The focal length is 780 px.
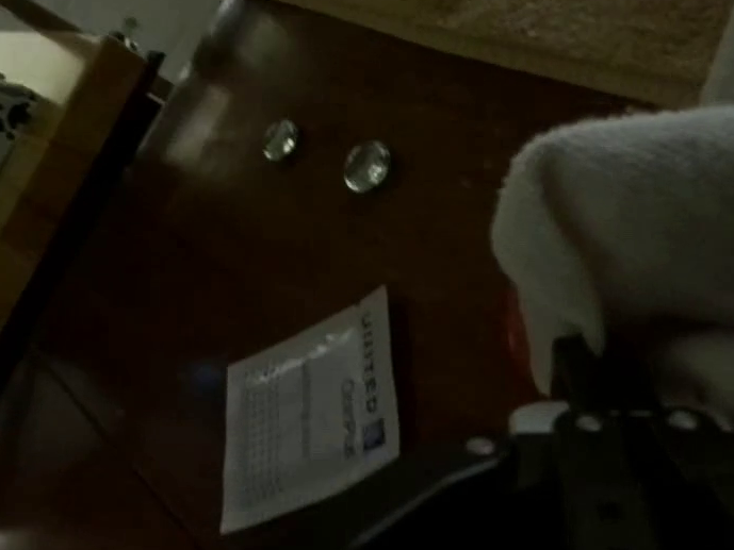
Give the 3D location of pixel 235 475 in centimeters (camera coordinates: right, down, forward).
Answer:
(-4.4, 6.8, 27.0)

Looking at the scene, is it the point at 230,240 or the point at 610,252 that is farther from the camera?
the point at 230,240

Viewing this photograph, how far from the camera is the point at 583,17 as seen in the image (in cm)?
23.5

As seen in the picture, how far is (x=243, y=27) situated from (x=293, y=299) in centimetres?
16.9

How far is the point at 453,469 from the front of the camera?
11.2cm

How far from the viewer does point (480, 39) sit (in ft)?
0.87

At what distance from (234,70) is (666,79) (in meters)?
0.23

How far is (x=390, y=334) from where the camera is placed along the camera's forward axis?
0.25 meters

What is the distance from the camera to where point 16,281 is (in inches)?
19.41

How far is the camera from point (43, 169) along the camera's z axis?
1.606ft

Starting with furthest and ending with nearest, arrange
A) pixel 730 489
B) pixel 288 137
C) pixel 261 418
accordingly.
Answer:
1. pixel 288 137
2. pixel 261 418
3. pixel 730 489

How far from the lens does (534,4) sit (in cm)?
25.1

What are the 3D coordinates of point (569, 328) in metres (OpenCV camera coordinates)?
(0.041, 0.011, 0.156)

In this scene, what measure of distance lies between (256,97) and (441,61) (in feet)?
0.36

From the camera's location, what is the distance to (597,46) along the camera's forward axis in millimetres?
228

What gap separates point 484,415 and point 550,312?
0.06 m

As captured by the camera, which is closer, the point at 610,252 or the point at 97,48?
the point at 610,252

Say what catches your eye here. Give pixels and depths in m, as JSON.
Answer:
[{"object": "printed packet", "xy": [313, 410], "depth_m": 0.254}]
